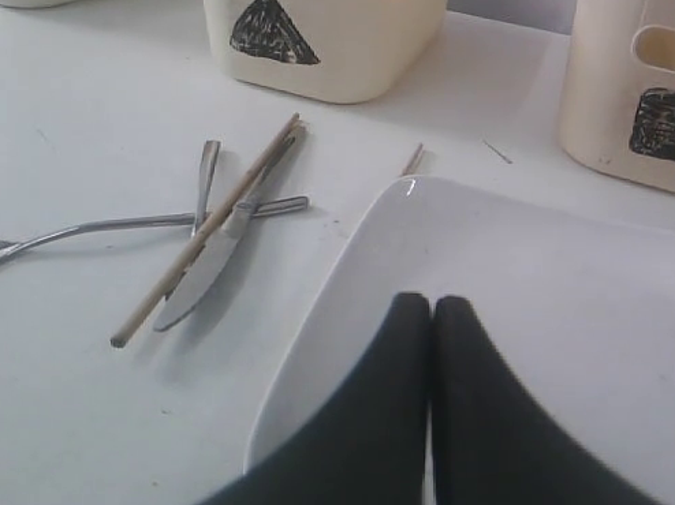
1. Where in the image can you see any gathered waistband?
I can't find the gathered waistband in this picture.
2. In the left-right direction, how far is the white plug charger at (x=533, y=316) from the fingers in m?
I can't tell, because I don't see any white plug charger.
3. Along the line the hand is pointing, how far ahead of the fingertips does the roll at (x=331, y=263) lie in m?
The camera can't see the roll from here.
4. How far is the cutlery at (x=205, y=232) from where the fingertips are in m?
0.290 meters
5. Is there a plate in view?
Yes
